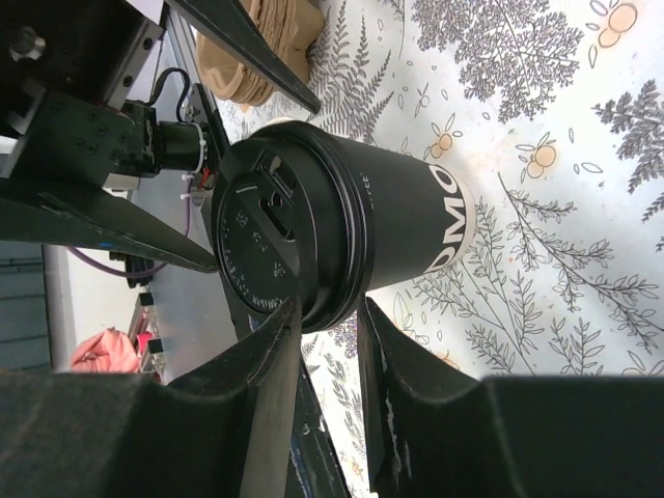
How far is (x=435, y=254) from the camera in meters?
0.201

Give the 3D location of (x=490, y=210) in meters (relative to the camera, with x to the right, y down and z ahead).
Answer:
(0.085, -0.023, 0.219)

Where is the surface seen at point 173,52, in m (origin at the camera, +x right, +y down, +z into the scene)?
(-0.262, -0.332, 0.667)

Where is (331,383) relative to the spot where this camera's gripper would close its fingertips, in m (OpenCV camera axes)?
(0.001, 0.091, 0.197)

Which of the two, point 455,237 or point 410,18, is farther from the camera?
point 410,18

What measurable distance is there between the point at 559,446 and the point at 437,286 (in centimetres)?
22.6

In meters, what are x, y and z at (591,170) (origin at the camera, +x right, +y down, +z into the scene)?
(0.115, -0.037, 0.178)

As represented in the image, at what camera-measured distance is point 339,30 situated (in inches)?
12.33

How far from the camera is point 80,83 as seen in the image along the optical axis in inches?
6.93

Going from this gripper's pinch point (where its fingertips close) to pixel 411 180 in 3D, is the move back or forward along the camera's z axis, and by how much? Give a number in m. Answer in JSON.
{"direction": "forward", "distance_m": 0.033}

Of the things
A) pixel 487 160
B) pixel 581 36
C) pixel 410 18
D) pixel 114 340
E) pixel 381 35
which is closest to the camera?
pixel 581 36

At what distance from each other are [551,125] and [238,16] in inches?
5.79

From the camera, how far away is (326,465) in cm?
36.5

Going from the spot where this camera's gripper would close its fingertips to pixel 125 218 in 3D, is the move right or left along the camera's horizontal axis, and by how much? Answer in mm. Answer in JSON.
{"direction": "left", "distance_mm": 93}

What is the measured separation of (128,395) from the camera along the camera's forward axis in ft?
0.111

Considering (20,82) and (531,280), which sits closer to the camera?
(20,82)

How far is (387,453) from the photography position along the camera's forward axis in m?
0.073

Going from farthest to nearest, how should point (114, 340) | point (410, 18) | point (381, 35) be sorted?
point (114, 340)
point (381, 35)
point (410, 18)

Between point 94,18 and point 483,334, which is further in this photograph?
point 483,334

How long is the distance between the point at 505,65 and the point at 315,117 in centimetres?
17.3

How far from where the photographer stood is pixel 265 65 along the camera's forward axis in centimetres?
16.1

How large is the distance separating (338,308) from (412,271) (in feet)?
0.178

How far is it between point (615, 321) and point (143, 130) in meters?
0.488

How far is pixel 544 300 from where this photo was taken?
0.198m

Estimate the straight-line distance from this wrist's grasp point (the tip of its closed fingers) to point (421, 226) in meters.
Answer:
0.061

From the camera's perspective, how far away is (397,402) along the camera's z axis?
6.4cm

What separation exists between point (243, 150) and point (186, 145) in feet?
1.294
